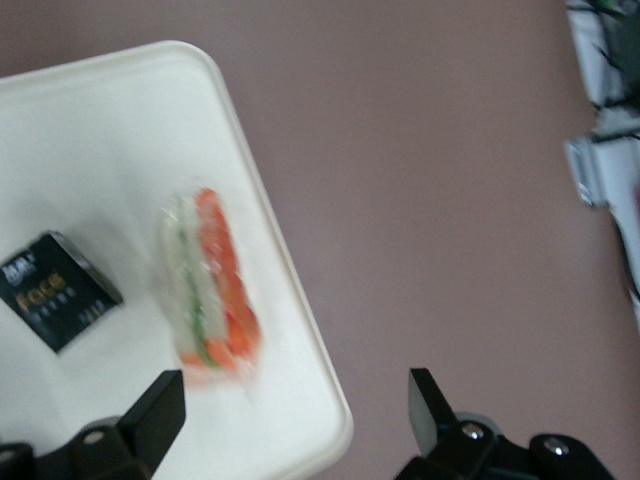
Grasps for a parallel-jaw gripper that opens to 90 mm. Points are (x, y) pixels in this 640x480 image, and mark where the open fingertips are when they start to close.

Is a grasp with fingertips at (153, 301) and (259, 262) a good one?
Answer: Yes

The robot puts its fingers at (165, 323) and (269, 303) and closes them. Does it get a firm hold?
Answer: Yes

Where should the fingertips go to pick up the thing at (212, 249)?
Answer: [[161, 284], [253, 273]]

